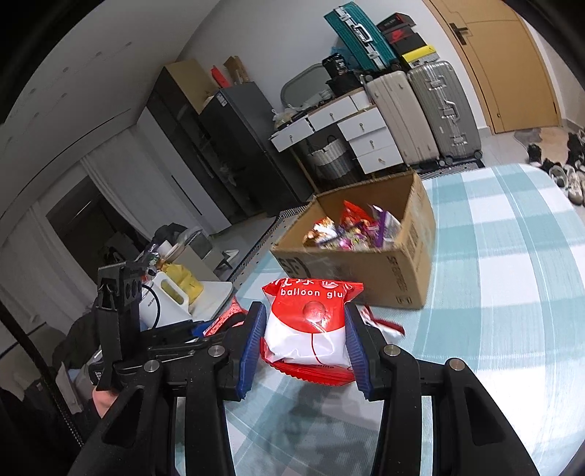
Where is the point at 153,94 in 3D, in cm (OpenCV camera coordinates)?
(-208.7, -221.1, 199.9)

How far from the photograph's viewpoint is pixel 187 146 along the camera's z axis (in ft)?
8.21

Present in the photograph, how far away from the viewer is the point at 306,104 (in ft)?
6.35

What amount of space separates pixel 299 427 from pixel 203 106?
276.8 cm

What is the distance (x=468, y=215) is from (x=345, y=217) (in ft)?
0.76

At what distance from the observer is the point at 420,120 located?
149.8 cm

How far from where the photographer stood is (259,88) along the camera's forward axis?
2031mm

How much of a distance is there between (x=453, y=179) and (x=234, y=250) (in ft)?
7.89

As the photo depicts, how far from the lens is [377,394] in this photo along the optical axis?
0.204 feet

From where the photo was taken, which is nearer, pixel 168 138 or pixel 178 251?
pixel 178 251

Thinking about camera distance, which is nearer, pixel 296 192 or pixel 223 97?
pixel 223 97

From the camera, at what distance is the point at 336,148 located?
202.1 cm

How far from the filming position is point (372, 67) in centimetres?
138.1

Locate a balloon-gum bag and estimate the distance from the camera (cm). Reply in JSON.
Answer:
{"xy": [310, 330], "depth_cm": 10.9}

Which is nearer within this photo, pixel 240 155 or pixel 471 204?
pixel 471 204

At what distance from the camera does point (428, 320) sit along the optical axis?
235 mm

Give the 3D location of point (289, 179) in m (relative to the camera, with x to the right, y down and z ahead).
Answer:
(-0.142, -0.781, 2.292)

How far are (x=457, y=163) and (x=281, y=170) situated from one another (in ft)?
5.64
